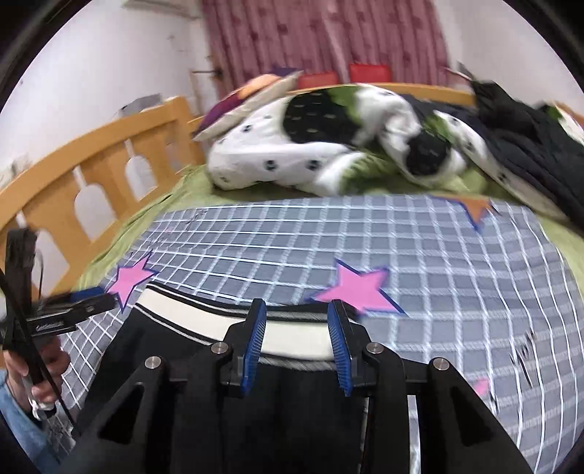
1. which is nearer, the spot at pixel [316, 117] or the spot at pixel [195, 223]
spot at pixel [316, 117]
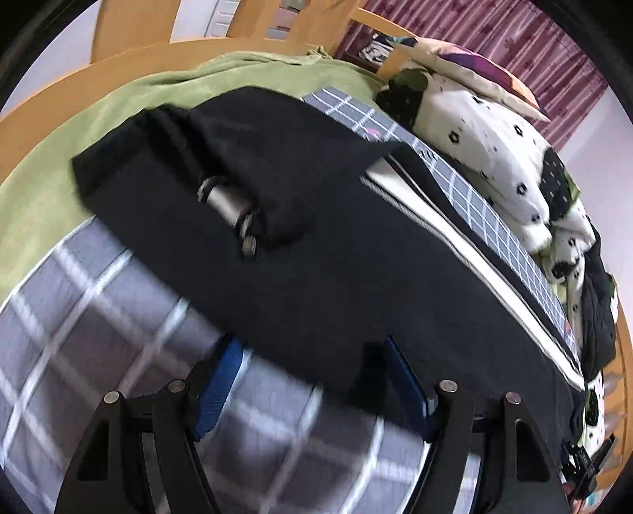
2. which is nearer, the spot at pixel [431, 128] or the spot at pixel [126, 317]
spot at pixel [126, 317]
